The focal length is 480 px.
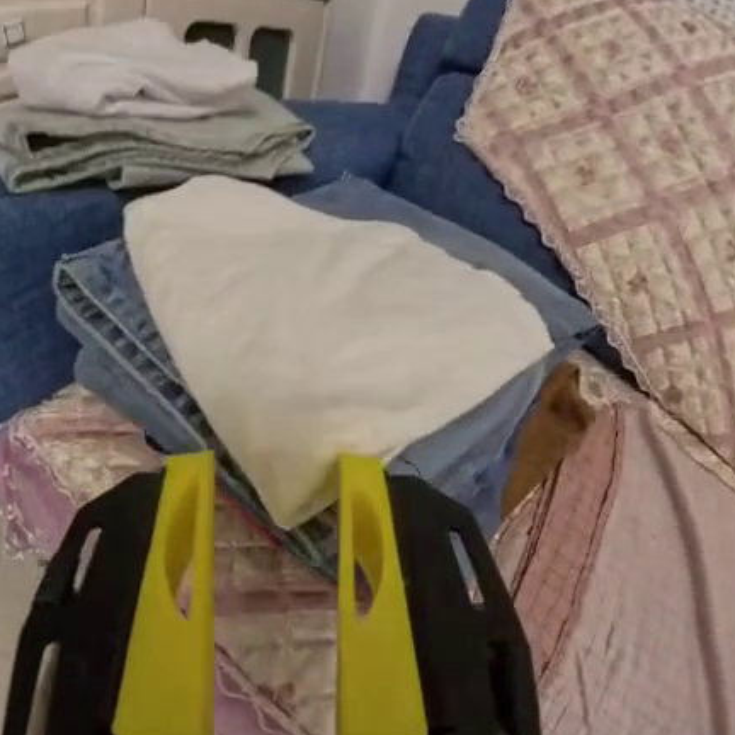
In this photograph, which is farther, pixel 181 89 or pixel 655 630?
pixel 181 89

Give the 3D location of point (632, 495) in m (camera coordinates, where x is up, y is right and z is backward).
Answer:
(-0.134, 0.312, -0.508)

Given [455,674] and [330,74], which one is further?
[330,74]

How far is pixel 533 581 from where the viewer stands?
38.3 centimetres

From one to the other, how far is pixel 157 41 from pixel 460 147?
0.489m

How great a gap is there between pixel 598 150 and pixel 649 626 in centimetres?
65.6

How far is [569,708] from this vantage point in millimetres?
296

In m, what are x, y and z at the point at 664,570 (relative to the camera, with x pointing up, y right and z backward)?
(-0.193, 0.321, -0.430)

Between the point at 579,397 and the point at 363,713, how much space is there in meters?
0.641

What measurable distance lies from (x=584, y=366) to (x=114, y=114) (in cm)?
71.0

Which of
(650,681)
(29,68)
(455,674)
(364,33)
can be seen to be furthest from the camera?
(364,33)

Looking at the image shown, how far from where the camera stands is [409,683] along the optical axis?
2.54 inches

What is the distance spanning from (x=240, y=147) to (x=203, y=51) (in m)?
0.158

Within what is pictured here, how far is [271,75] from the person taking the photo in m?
1.098

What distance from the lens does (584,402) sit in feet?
2.067

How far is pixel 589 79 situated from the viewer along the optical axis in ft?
2.260

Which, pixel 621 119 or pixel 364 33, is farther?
pixel 364 33

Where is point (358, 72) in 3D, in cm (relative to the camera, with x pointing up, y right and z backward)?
(84.6, 0.7, -126.6)

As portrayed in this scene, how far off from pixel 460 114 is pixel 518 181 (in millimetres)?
163

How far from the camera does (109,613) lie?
65 millimetres

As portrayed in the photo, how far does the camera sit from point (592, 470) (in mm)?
525

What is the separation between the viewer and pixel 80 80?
41.7 centimetres

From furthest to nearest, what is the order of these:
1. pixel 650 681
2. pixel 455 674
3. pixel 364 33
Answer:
pixel 364 33 → pixel 650 681 → pixel 455 674
